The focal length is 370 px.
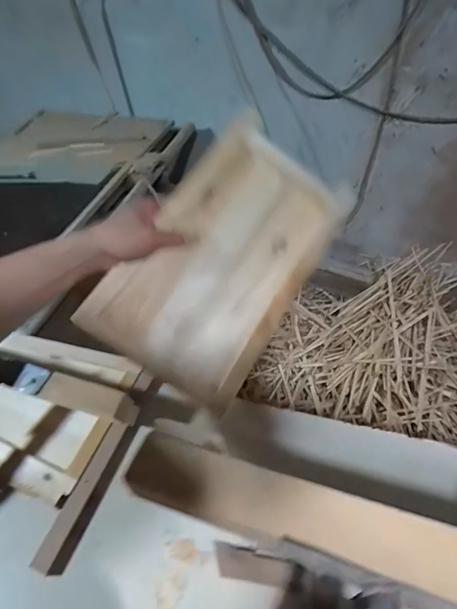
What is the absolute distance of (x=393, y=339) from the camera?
45.30 inches

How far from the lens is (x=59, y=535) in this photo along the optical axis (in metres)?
0.537

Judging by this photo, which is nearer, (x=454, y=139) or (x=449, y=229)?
(x=454, y=139)

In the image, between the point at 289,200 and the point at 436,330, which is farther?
the point at 436,330

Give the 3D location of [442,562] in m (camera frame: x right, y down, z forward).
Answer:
(0.158, 0.191, 0.276)

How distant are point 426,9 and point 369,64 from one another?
33.3 centimetres

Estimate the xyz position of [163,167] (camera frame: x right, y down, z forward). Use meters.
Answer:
(-0.250, -0.525, 1.427)

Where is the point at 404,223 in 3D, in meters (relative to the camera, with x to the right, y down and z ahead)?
(0.922, -0.427, 1.955)

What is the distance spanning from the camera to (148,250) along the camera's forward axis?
0.497 m

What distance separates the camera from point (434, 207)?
1.902 metres

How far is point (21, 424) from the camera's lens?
0.699 meters

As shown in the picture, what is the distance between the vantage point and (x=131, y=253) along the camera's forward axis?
0.489 m

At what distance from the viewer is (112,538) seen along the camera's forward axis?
1.763 feet

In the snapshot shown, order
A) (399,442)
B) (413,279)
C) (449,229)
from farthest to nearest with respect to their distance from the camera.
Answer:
1. (449,229)
2. (413,279)
3. (399,442)

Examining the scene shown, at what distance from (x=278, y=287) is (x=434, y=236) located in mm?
1800

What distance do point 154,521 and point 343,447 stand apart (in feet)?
1.012

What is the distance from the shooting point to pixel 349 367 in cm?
113.4

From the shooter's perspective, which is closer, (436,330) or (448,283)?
(436,330)

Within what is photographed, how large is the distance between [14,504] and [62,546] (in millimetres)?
110

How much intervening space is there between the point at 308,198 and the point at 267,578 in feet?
1.652

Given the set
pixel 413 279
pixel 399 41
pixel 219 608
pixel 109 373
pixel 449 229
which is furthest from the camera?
pixel 449 229

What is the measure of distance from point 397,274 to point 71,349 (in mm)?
1076

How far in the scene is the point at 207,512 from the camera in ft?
1.059
